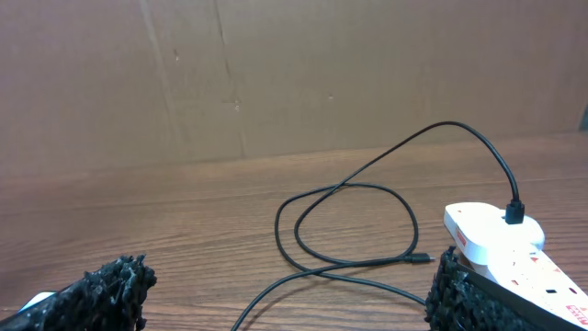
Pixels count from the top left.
<question>What's the range from the camera to the surface at x=122, y=230?</question>
<answer>18.1 inches.</answer>
<question>does the surface at x=302, y=232 exceed 10 inches in distance from the camera</question>
<answer>yes</answer>
<question>What is the distance between the camera and the surface at x=483, y=250?</question>
<answer>Depth: 10.9 inches.</answer>
<question>So which is further, the surface at x=389, y=203 or the surface at x=507, y=310?</question>
<answer>The surface at x=389, y=203 is further.</answer>
<question>Based on this photo, what's the distance between the surface at x=72, y=119 and the surface at x=483, y=250?</question>
<answer>Around 31.0 inches.</answer>
<question>Please tell me the depth of the surface at x=304, y=243 as seen from the camera.</question>
<answer>15.0 inches or so.</answer>
<question>how far apart the surface at x=122, y=230 and the surface at x=507, y=310</question>
<answer>Best guess: 20.0 inches.</answer>
<question>Need depth of the surface at x=72, y=119 from the camera.</question>
<answer>25.8 inches, roughly.</answer>
